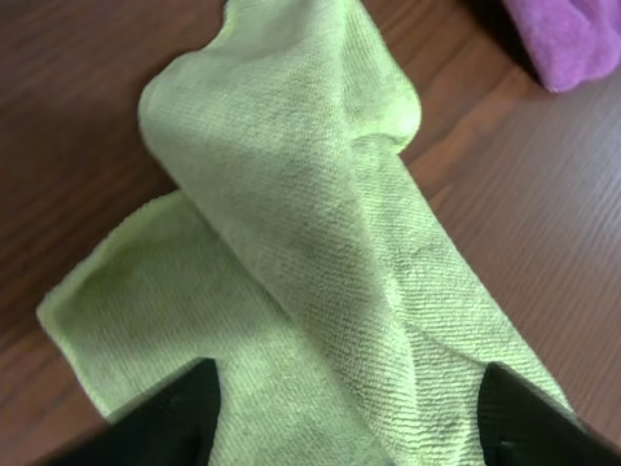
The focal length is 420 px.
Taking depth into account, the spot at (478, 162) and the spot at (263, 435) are 171 millimetres apart.
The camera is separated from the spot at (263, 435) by 161 millimetres.
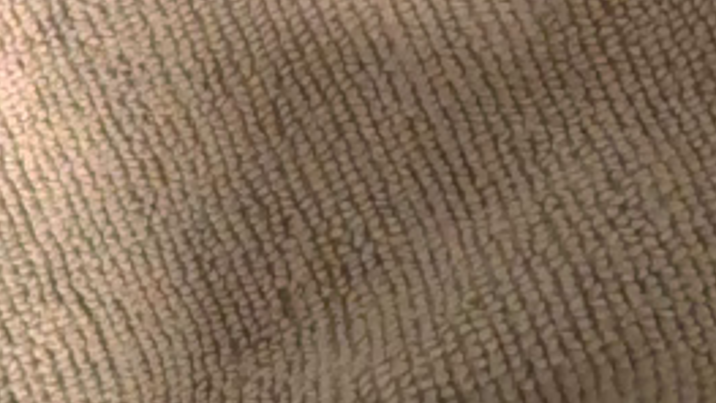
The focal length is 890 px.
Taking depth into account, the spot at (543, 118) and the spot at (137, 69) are 46 millimetres apart.
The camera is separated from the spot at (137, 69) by 103 millimetres.
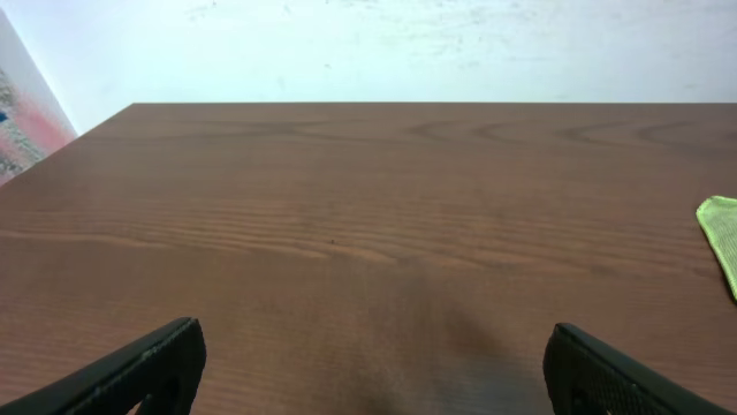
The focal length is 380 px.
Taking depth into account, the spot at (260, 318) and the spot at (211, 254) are 98 millimetres apart.
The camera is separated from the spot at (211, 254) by 349 millimetres.
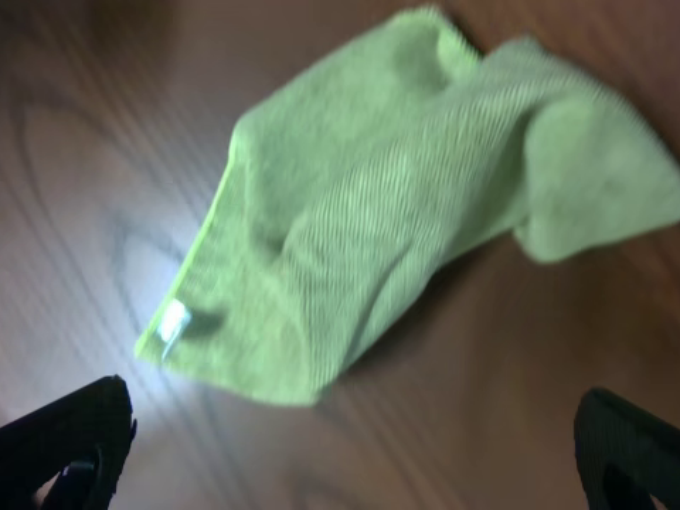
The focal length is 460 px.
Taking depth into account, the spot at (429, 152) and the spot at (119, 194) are 204 millimetres apart.
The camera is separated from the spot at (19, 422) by 71 millimetres.
